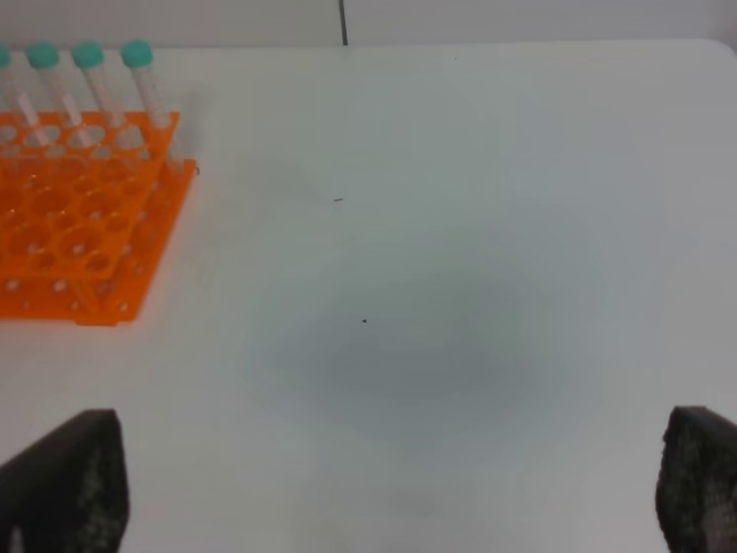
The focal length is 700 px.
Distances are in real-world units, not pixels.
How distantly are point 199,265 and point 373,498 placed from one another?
0.163 meters

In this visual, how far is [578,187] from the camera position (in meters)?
0.429

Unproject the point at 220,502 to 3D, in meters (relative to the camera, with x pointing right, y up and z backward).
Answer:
(-0.063, -0.094, -0.296)

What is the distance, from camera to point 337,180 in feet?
1.413

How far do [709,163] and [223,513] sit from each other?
35.7 cm

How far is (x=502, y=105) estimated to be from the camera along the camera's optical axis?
0.483 metres

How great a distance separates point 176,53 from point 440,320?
0.309 meters

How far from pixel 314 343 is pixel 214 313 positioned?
2.20 inches

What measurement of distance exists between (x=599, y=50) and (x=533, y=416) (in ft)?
1.079

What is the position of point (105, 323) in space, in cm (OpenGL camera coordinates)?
(-13.4, -2.3, -35.6)

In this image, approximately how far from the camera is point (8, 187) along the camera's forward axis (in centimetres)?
38.9

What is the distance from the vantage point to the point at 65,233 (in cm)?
35.8

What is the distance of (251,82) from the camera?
500mm

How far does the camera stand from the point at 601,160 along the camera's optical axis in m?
0.445

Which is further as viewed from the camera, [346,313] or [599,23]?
[599,23]

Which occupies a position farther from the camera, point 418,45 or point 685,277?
point 418,45

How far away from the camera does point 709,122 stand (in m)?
0.474

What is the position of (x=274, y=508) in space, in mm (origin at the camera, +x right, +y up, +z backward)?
(-40, -96, -294)

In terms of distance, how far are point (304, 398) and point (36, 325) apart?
0.469ft

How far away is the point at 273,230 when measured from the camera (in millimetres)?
401

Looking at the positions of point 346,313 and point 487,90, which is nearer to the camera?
point 346,313
